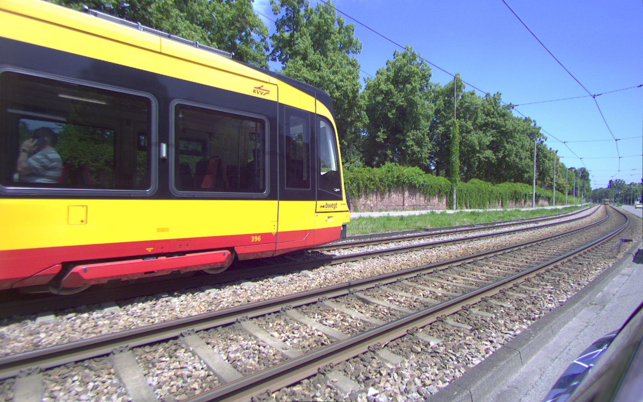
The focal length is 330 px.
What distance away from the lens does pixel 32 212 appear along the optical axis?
3.53 m

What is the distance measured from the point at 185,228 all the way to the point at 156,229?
0.35m

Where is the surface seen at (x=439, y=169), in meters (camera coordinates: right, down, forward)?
(17.93, -3.98, 48.82)

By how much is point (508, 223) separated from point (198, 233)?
18.4m

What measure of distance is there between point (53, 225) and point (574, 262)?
33.1 ft

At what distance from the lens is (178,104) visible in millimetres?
4518

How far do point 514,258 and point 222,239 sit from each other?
747 cm

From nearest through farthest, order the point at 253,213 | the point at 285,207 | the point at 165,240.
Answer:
the point at 165,240 < the point at 253,213 < the point at 285,207

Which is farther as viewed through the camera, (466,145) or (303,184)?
(466,145)

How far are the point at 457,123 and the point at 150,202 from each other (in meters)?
39.0

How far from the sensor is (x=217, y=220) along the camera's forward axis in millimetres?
4875

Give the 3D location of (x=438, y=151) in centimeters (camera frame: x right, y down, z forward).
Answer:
(1463, -536, 4024)

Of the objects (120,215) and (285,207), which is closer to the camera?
(120,215)

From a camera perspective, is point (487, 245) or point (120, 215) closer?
point (120, 215)

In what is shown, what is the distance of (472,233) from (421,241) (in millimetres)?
4162

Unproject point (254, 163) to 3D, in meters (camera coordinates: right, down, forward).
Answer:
(-1.50, -0.77, 7.92)

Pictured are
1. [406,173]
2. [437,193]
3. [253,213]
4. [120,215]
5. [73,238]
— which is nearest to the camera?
[73,238]

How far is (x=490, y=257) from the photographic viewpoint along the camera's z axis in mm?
8526

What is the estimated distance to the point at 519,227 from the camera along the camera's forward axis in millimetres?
17599

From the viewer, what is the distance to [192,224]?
183 inches

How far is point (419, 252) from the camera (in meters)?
8.78

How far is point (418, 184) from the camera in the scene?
27.7 m

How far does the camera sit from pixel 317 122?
249 inches
